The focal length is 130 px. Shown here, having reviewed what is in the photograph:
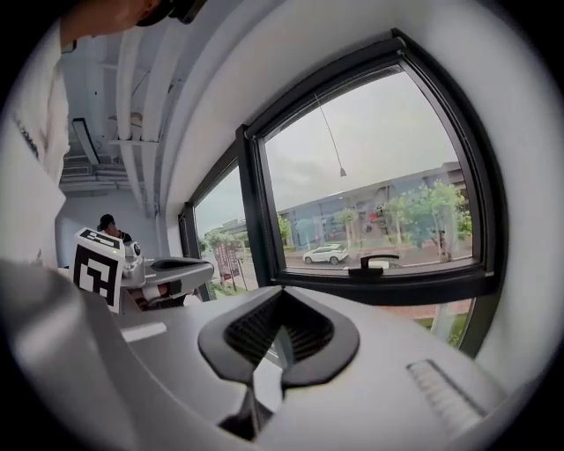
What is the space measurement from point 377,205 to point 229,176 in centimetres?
90.5

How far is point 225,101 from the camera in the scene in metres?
0.49

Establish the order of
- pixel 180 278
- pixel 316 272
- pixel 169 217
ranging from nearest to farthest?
1. pixel 180 278
2. pixel 316 272
3. pixel 169 217

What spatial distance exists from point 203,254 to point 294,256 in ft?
4.46

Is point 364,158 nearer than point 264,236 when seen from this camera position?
Yes

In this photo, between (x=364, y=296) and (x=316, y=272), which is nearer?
(x=364, y=296)

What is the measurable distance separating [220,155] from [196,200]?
850 millimetres

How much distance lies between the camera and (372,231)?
38.5cm

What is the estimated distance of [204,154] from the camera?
2.840 ft

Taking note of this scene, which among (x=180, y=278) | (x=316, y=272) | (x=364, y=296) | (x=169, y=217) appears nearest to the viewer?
(x=180, y=278)

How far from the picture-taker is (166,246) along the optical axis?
6.883 ft

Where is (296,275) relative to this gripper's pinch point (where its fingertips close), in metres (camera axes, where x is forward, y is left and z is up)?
(0.431, -0.064, -0.180)

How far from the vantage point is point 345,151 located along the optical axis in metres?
0.41

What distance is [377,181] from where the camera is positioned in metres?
0.36

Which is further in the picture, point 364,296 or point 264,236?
point 264,236

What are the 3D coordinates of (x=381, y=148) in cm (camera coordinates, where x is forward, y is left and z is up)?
(33.8, -31.3, 23.0)

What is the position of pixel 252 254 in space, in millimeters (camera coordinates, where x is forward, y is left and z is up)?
(631, 151, -166)

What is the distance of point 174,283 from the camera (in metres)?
0.12

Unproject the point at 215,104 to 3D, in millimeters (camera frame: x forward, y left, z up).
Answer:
(492, 337, 578)

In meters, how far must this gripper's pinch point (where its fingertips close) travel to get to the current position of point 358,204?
0.41

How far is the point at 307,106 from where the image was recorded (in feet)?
1.53

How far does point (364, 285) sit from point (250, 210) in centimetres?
54.8

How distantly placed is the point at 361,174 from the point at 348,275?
1.127 ft

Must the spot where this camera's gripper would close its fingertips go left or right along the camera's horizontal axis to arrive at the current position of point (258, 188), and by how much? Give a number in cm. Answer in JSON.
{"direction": "left", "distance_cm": 11.0}

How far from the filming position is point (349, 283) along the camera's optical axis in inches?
15.41

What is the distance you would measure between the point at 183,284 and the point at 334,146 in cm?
55.7

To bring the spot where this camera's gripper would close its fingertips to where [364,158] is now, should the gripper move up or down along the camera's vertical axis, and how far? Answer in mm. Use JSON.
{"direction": "up", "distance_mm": 260}
